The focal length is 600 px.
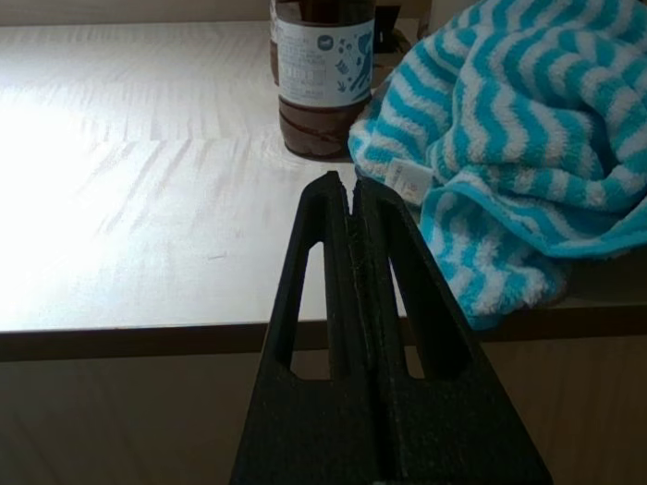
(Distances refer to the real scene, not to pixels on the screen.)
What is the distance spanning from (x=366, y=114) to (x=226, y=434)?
22.3 cm

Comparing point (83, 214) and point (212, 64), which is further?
point (212, 64)

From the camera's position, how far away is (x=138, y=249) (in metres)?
0.334

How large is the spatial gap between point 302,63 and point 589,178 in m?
0.191

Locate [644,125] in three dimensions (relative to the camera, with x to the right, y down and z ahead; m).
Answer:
(0.148, -0.054, 0.276)

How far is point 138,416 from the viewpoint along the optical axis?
31.5 cm

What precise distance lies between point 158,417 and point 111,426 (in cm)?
2.7

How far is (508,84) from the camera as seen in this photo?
30.6 centimetres

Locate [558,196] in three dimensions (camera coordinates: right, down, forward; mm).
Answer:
(112, -22, 287)

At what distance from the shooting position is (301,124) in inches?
16.10

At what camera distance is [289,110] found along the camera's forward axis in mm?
410

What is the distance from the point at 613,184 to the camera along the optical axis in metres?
0.280

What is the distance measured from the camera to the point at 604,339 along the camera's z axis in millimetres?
308

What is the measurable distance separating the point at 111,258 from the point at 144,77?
0.981ft

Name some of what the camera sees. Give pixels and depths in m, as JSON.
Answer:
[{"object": "dark bottle", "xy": [323, 36], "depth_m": 0.372}]

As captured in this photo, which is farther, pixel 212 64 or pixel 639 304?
pixel 212 64

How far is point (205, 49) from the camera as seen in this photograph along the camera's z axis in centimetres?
63.8

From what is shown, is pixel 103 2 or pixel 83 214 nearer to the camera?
pixel 83 214
